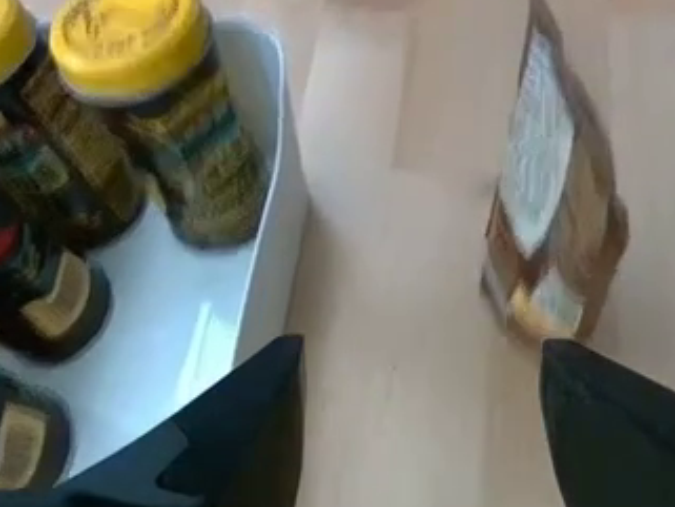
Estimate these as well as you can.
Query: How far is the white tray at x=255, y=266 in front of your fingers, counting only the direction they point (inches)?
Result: About 4.4 in along the axis.
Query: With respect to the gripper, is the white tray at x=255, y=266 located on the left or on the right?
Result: It's left for the white tray at x=255, y=266.
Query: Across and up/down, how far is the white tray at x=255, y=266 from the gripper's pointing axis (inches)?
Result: Go 1.6 in left and 1.0 in down.
